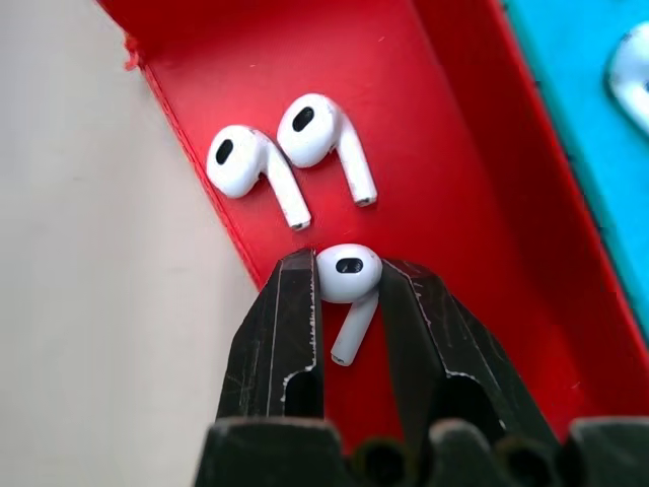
- Report the depth value at point (x=78, y=464).
A: 234 mm
B: 110 mm
- B
- Estimate the camera's range to point (x=280, y=222).
A: 108 mm
B: 34 mm
C: 61 mm
- A
- Estimate depth: point (x=496, y=350).
A: 66 mm
B: 34 mm
- A
- Is it point (x=182, y=327) or point (x=566, y=189) that's farther from the camera?
A: point (x=566, y=189)
B: point (x=182, y=327)
- B
